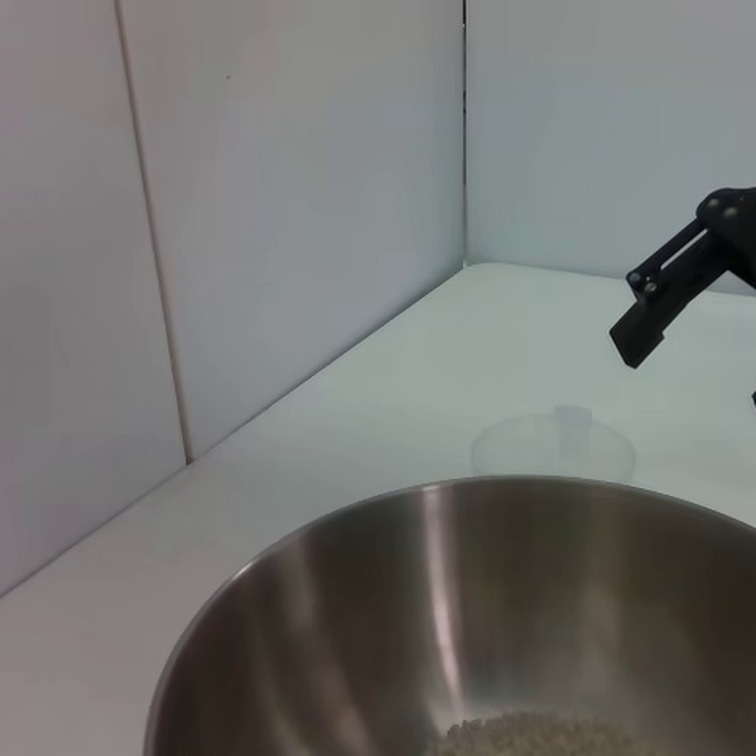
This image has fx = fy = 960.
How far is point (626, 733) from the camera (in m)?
0.37
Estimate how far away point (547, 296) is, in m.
0.79
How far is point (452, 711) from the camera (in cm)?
37.9
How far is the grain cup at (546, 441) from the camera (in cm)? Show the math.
True span ≈ 9.1 cm
Edge pixels: (477, 437), (632, 447)
Span in the image = √((632 − 477)² + (447 − 437)²) = 155 px
Depth = focal length × true span / span in the image = 960 × 9.1 / 155 = 56.4 cm
